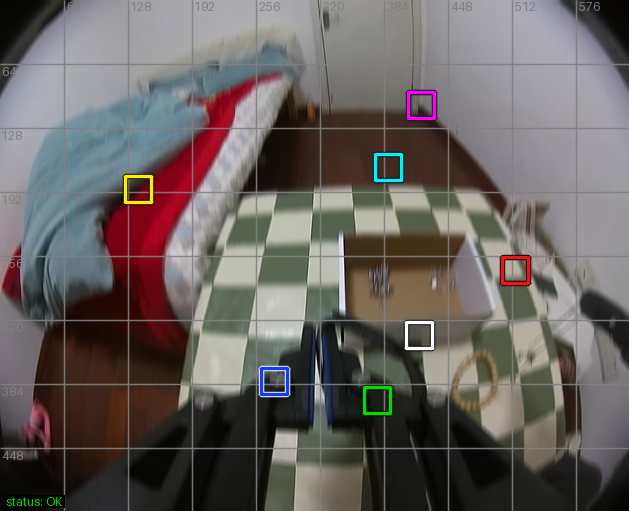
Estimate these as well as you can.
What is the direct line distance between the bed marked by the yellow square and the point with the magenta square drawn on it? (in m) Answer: around 2.351 metres
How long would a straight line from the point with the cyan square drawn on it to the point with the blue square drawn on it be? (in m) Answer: around 1.405 metres
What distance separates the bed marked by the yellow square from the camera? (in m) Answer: around 0.481 metres
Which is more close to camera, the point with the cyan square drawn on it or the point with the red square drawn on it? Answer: the point with the red square drawn on it
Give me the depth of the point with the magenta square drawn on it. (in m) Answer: around 1.753 metres
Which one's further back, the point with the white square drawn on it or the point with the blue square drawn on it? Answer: the point with the white square drawn on it
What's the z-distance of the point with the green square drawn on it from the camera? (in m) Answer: around 0.061 metres
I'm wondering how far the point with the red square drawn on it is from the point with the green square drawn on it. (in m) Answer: around 0.411 metres
